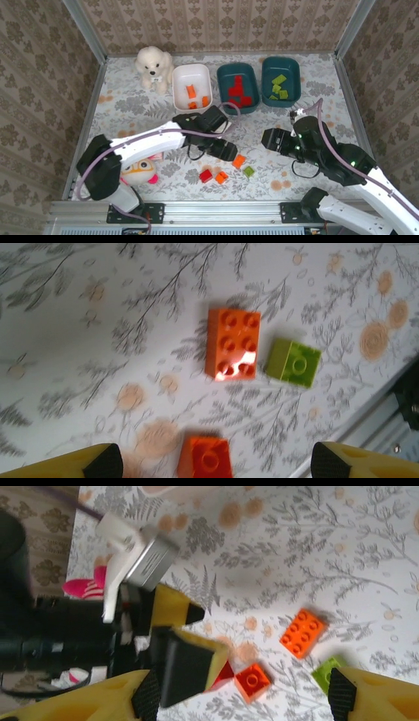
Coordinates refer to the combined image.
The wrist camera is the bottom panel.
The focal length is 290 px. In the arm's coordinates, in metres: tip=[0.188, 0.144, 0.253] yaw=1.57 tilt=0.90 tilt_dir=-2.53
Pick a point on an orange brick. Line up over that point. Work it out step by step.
Orange brick: at (302, 631)
Spot straight below the gripper: (387, 654)
Offset right in the picture ≈ -0.079 m
Offset up in the picture ≈ 0.025 m
Picture right, in the arm's axes = (cos(yaw), sin(yaw)) = (cos(1.57), sin(1.57)) = (0.001, 1.000)
Picture up, in the arm's axes = (-sin(yaw), cos(yaw)) = (-1.000, 0.001)
Move = offset right × picture right + offset up × picture up = -0.079 × (0.001, 1.000) + 0.025 × (-1.000, 0.001) = (-0.025, -0.079) m
Target = tip + move = (0.188, 0.144) + (-0.025, -0.079) = (0.163, 0.065) m
Distance to move = √((-0.025)² + (-0.079)²) = 0.083 m
Lined up already (within 0.02 m)? 0.083 ≥ 0.02, so no
